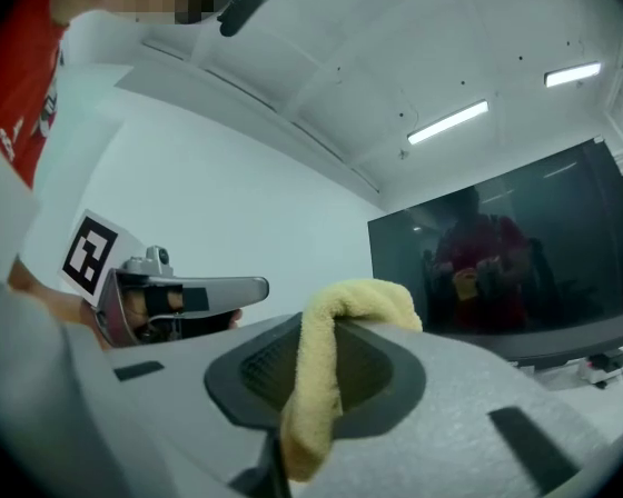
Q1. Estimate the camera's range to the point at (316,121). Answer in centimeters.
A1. Around 232.3 cm.

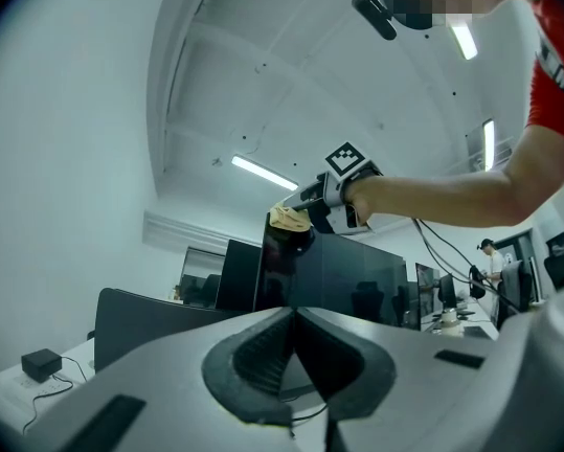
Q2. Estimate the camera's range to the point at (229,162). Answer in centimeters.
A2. Around 298.8 cm.

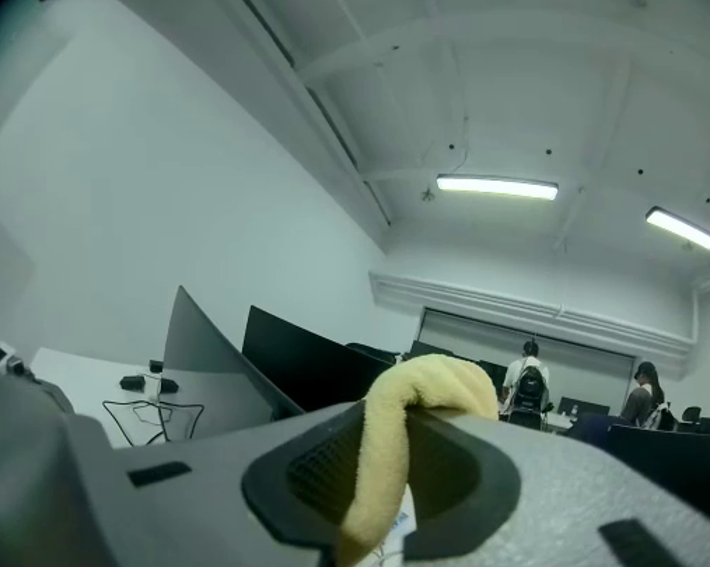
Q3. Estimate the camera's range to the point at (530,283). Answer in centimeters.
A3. Around 237.7 cm.

